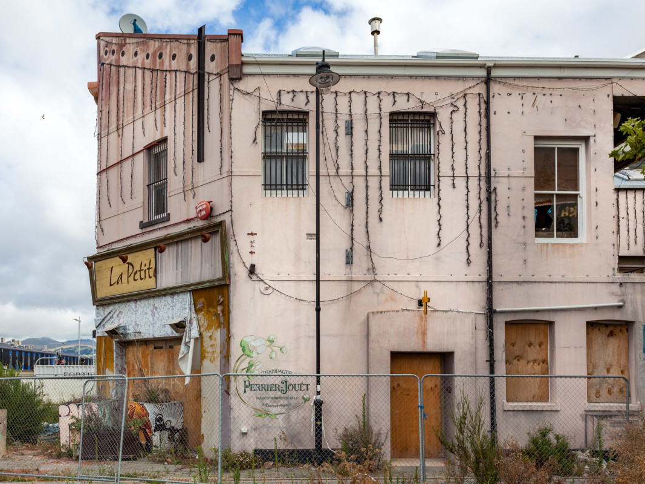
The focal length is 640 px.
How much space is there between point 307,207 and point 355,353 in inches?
118

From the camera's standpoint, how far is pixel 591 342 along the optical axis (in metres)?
12.8

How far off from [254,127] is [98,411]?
21.4 ft

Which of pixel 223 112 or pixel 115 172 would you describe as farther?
pixel 115 172

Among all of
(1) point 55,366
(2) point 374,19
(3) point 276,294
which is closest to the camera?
(3) point 276,294

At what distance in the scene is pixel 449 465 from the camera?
906 centimetres

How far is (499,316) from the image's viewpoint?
494 inches

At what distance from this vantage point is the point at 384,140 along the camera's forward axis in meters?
12.8

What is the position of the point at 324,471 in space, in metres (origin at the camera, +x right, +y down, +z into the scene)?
(0.04, 3.48, 9.74)

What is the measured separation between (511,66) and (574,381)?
6.41 metres

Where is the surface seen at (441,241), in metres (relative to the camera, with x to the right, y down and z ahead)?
(2.36, -0.02, 12.66)

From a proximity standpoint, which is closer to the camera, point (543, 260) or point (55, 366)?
point (543, 260)

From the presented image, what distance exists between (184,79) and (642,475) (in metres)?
11.2

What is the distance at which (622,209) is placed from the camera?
1302 cm

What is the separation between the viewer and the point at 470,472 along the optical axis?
912 cm

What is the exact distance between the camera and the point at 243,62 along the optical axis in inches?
502

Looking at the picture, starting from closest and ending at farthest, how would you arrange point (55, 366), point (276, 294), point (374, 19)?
point (276, 294) → point (374, 19) → point (55, 366)

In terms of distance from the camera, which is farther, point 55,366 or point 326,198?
point 55,366

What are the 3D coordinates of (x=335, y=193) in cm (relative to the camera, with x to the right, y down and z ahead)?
(25, -95, 1266)

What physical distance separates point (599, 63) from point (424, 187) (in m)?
4.33

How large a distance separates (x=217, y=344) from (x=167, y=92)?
575 centimetres

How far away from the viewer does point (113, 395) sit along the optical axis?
14909 millimetres

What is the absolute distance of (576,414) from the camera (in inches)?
486
